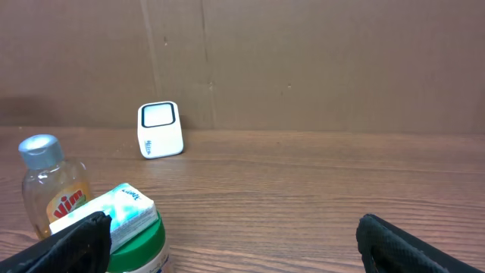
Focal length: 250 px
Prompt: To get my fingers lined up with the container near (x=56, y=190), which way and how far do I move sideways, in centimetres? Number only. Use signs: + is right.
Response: -18.6

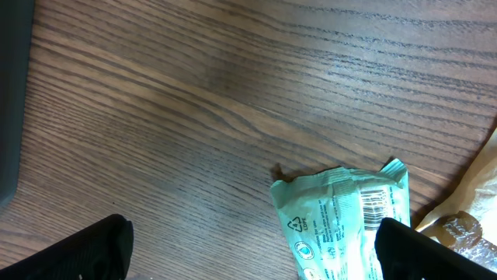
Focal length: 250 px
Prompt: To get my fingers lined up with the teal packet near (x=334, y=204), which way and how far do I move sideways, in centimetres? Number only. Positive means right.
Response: 5.0

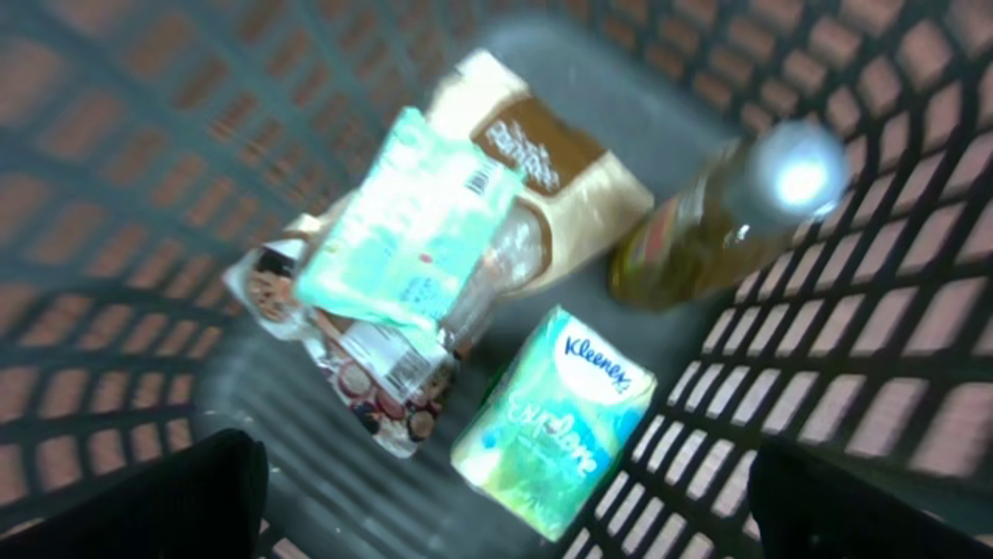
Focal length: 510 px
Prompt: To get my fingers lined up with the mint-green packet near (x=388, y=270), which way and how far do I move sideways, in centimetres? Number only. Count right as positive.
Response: -5.6

